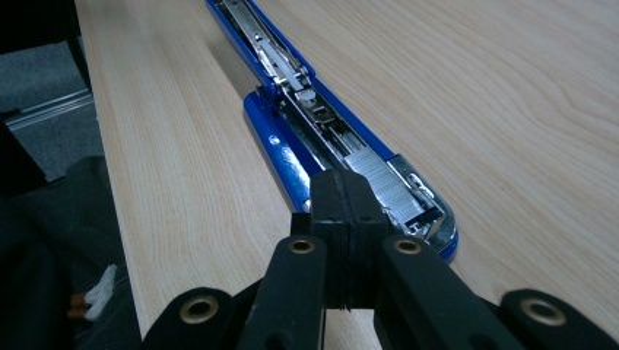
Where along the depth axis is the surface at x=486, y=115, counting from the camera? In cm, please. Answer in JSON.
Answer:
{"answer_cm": 18.1}
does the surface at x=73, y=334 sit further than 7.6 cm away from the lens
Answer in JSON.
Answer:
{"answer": true}
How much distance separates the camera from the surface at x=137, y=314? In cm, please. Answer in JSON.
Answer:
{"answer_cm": 12.9}
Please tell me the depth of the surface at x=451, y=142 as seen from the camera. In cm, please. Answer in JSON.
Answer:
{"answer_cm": 17.1}
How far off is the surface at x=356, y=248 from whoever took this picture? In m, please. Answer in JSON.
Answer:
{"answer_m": 0.077}
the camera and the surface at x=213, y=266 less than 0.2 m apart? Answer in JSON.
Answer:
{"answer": true}
